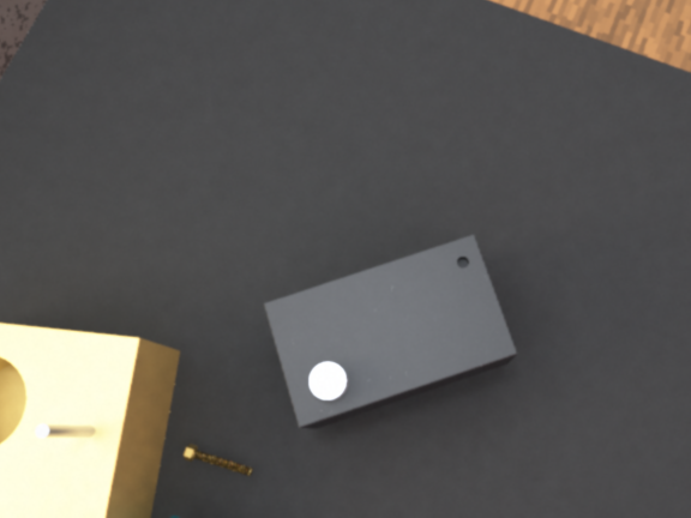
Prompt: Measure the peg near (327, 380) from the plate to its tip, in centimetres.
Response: 1.0

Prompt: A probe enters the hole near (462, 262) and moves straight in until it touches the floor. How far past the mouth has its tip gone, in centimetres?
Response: 0.7

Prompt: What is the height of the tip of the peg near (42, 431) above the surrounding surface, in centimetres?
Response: 4.9

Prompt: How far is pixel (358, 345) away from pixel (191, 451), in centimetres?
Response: 12.3

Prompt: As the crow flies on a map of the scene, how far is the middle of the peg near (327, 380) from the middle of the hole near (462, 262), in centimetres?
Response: 9.1

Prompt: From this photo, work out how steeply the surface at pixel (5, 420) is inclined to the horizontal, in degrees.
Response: 0

